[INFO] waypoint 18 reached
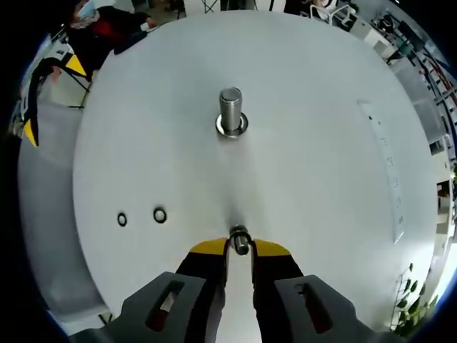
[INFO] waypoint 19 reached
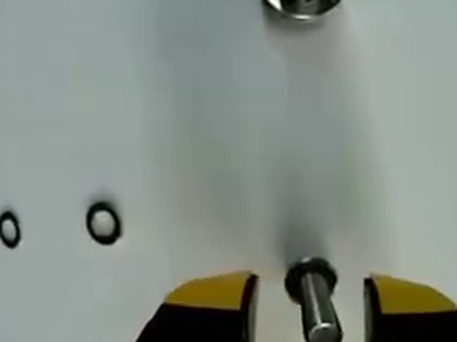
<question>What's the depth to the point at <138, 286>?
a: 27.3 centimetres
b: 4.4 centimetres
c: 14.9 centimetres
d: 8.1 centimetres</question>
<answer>c: 14.9 centimetres</answer>
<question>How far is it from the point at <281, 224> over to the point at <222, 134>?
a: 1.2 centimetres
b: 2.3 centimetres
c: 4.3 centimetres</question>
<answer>c: 4.3 centimetres</answer>
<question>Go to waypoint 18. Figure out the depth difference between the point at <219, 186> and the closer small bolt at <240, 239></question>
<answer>3.6 centimetres</answer>
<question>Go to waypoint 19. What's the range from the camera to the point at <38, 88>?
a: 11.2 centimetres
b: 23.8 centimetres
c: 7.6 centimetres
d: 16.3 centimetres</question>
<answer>d: 16.3 centimetres</answer>
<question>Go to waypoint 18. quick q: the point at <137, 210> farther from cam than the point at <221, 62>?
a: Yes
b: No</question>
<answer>b: No</answer>
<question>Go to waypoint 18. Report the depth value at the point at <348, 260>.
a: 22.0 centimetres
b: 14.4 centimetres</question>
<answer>b: 14.4 centimetres</answer>
